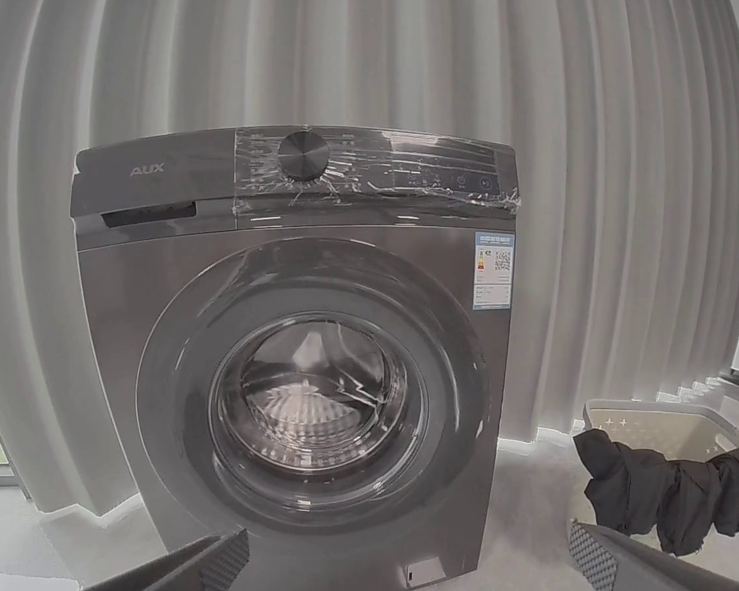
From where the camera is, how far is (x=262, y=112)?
0.785 m

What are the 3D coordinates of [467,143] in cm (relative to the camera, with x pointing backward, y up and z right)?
(-44.4, 21.0, 12.9)

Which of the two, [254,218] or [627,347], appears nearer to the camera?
[254,218]

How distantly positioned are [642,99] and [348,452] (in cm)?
157.2

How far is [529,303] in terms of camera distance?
40.22 inches

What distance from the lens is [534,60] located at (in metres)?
0.903

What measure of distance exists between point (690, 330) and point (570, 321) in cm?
87.5

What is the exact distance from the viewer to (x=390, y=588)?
20.44 inches

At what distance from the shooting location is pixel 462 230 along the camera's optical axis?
1.482 ft

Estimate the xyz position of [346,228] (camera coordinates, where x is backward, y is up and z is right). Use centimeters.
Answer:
(-41.8, 8.1, -2.8)

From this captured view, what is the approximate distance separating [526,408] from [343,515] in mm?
853

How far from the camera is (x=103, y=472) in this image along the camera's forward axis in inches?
29.63

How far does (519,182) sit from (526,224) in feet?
0.440

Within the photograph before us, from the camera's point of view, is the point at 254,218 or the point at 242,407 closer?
the point at 254,218

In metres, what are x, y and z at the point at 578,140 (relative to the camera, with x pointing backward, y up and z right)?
(-0.980, 0.543, 0.668)

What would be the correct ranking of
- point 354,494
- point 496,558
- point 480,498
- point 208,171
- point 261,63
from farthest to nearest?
point 261,63, point 496,558, point 480,498, point 354,494, point 208,171

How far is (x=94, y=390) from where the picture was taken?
2.495ft

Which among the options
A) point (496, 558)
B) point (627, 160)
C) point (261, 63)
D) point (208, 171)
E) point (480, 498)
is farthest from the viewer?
point (627, 160)

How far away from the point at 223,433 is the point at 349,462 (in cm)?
21.0

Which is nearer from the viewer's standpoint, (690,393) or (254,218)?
(254,218)

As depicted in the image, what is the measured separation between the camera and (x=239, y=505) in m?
0.409

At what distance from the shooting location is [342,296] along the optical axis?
1.334 feet

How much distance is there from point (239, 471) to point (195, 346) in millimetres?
198
